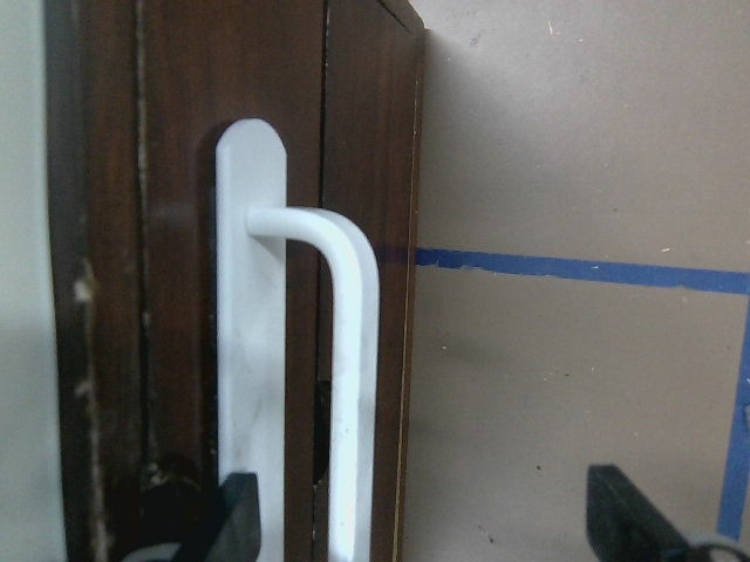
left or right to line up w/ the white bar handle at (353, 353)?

left

